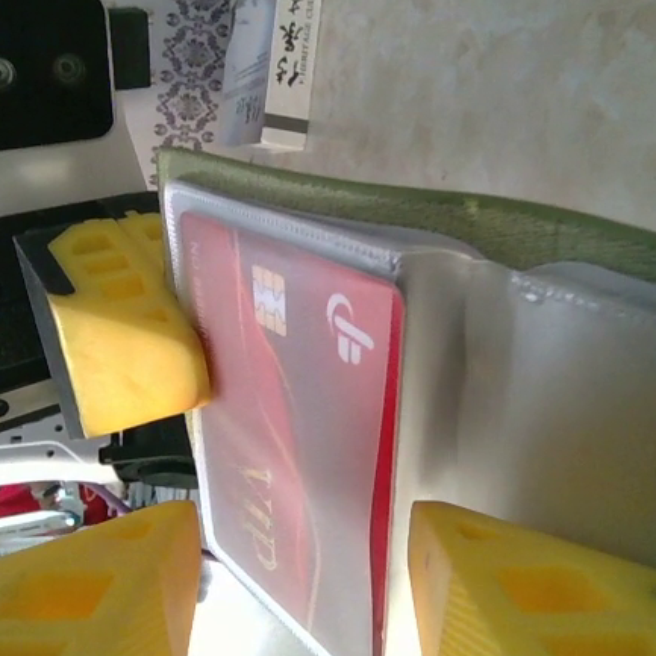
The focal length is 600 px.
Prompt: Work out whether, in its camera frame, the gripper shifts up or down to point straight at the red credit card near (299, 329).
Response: Up

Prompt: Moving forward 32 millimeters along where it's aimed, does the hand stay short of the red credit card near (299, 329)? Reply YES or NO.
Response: NO

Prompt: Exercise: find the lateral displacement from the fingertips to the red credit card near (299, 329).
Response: 1 millimeter to the left

